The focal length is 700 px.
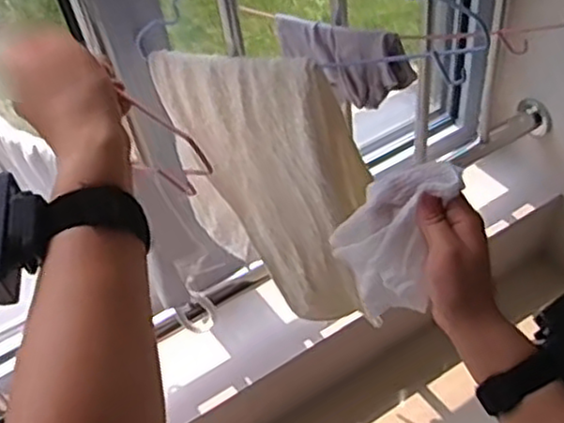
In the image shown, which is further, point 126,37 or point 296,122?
point 126,37

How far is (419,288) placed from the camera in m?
0.51

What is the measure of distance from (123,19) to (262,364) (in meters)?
0.50

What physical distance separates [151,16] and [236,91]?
0.14 meters

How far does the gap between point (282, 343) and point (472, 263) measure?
1.888 feet

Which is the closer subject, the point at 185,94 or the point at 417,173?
the point at 417,173

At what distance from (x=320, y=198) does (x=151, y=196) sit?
22.6 centimetres

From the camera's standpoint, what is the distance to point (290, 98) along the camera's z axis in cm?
67.8

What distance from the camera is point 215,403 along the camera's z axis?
974 mm

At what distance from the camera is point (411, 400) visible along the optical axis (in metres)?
1.11

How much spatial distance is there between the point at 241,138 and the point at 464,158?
1.528 feet

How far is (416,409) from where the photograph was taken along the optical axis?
3.602 feet

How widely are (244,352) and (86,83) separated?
0.65 metres

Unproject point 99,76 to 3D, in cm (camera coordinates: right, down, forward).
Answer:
(-11.2, -8.4, 45.3)

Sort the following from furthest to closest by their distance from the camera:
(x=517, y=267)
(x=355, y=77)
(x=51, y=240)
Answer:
(x=517, y=267) > (x=355, y=77) > (x=51, y=240)

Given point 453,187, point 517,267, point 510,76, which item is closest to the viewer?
point 453,187

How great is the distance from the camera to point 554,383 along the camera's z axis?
0.47m

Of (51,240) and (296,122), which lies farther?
(296,122)

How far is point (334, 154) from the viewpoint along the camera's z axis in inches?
28.53

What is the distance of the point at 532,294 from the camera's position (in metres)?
1.29

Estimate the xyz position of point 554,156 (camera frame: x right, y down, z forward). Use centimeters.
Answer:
(44.8, -9.1, 112.1)

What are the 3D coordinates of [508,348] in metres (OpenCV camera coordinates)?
(0.157, 0.095, 0.474)

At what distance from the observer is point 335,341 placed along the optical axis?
111.6 centimetres
